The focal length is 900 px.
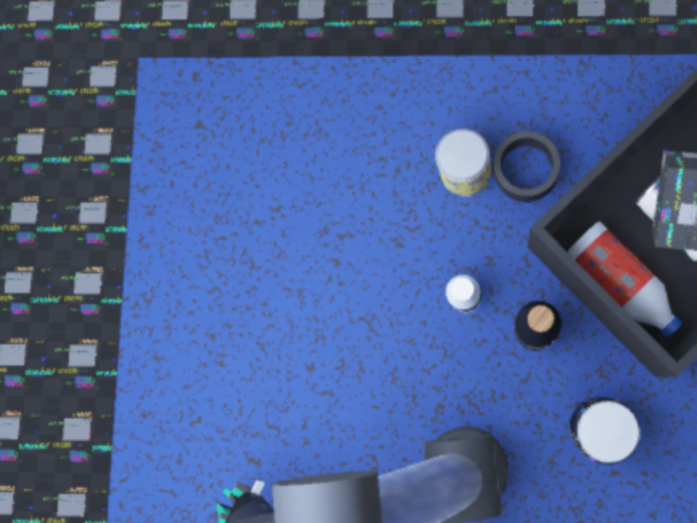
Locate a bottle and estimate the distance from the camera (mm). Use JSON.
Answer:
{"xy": [464, 293], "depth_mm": 1189}

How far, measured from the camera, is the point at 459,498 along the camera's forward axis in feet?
3.352

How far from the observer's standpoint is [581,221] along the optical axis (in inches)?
50.37

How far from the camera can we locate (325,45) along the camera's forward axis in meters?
2.111

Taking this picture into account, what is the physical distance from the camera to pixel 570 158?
129.8 centimetres

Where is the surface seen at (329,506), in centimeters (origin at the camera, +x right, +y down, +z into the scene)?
(-1.4, 19.9, 74.1)

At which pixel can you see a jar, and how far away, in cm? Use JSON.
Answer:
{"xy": [604, 430], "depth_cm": 112.0}

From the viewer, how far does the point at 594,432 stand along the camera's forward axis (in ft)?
3.681

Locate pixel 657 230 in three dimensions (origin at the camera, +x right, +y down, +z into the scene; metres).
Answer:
(0.386, -0.038, 1.087)

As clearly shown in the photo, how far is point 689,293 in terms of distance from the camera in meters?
1.238

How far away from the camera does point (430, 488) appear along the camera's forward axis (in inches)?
37.06

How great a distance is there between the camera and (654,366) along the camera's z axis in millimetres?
1159
